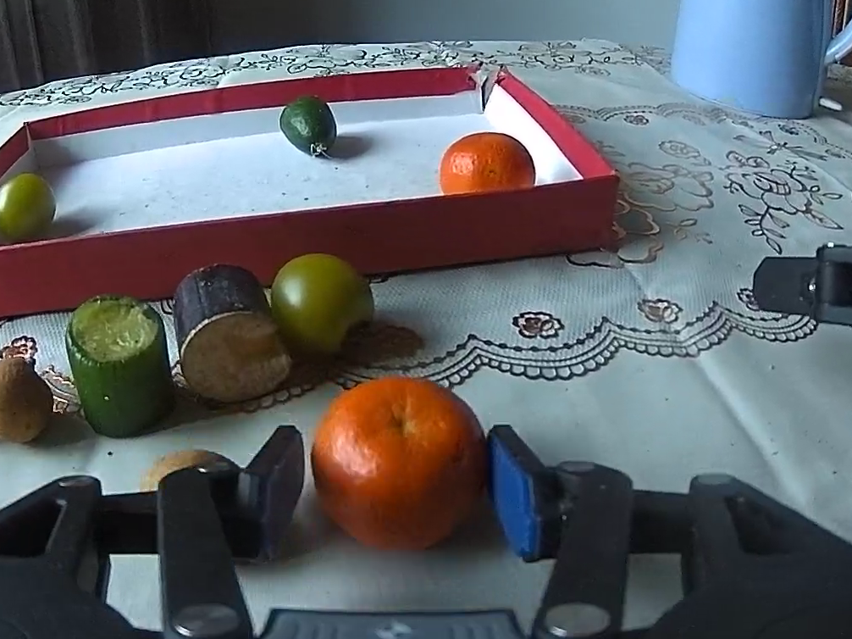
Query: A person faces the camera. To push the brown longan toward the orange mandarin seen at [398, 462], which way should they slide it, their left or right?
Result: left
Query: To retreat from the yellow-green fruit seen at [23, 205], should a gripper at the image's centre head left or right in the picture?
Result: right
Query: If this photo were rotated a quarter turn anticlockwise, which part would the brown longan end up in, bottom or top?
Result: bottom
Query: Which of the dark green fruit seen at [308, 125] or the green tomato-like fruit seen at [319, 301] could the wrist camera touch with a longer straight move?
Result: the dark green fruit
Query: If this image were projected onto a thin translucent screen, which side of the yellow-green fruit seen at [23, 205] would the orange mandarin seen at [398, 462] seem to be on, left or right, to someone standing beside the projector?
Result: right
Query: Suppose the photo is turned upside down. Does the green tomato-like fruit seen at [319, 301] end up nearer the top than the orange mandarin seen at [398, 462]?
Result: no
